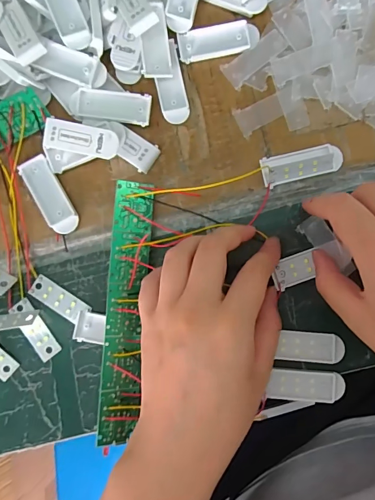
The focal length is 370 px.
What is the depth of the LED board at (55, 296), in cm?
26.8
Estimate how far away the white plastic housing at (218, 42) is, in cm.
27.0
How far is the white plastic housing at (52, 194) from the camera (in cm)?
26.6
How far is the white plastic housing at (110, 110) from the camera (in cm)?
26.4
